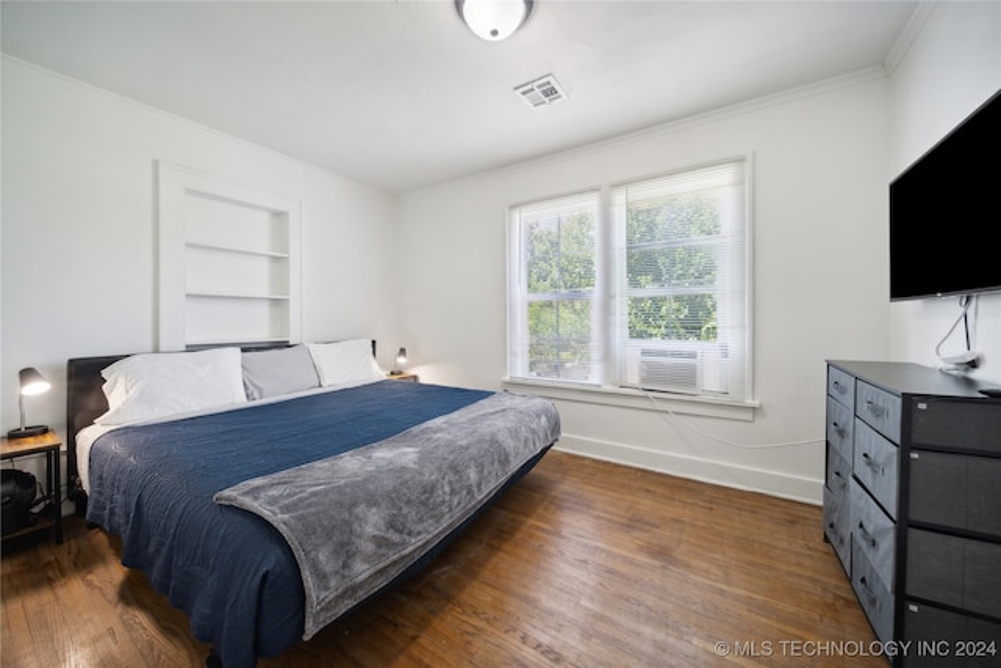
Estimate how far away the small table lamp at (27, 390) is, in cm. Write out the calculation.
Edges: (33, 367), (21, 438)
Physical size: about 39.3 cm
Size in the image = sqrt((33 - 21)^2 + (438 - 367)^2) = 72 px
Focal length: about 360 px
Depth = focal length * physical size / size in the image = 360 * 39.3 / 72 = 196.5 cm
